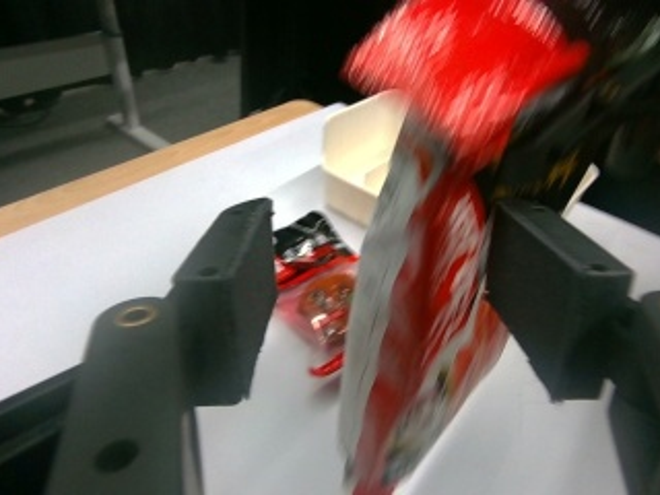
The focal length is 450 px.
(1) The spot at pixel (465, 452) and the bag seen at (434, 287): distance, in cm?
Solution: That's roughly 20.1 centimetres.
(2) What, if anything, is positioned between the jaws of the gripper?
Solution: A blurred red and silver package is positioned between the jaws, although it is unclear whether they are gripping it.
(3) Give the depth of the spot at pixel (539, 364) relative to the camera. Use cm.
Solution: I'd say 8.6 centimetres.
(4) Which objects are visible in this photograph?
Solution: The photograph shows a dark gripper, several shiny packages in red, black and silver, and a cream-coloured container on a white surface with a wooden edge.
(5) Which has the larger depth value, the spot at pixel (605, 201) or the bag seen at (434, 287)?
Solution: My answer is the spot at pixel (605, 201).
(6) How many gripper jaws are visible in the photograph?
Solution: Two gripper jaws are visible.
